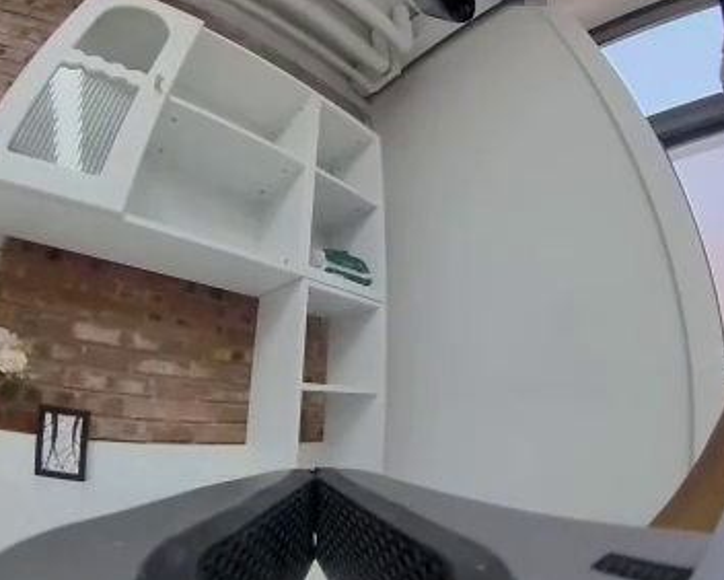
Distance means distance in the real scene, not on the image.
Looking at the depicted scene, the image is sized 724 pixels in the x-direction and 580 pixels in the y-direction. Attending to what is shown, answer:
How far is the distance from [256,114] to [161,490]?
3.927ft

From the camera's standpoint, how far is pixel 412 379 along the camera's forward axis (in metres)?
1.169

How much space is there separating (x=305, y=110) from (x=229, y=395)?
3.126ft

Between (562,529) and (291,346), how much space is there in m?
0.689

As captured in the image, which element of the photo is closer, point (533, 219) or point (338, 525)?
point (338, 525)

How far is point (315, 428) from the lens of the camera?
970 millimetres

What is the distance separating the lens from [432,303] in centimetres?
120.0

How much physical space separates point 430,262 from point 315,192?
0.552 meters

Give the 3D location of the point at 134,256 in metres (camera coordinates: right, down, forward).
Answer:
(-0.515, -0.086, 0.595)

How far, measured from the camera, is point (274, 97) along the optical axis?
3.081 ft

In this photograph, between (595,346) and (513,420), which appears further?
(513,420)

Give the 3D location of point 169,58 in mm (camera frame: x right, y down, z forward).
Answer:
(-434, -567, 561)

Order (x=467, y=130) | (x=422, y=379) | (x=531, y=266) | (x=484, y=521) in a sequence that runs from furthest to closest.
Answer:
(x=467, y=130)
(x=422, y=379)
(x=531, y=266)
(x=484, y=521)

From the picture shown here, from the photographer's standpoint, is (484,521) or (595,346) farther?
(595,346)

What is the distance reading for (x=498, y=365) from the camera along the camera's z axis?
3.183 ft

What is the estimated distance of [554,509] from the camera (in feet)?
2.368

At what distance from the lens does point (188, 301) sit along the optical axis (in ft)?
2.612

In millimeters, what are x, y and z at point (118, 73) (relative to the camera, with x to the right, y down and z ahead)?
(-496, -480, 467)

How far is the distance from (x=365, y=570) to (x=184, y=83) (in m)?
1.216

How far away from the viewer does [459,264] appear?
3.816ft

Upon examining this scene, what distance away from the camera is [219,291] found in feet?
2.866

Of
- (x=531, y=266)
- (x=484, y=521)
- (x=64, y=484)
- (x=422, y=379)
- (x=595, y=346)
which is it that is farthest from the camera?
(x=422, y=379)

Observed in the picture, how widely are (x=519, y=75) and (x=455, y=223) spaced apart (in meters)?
0.729
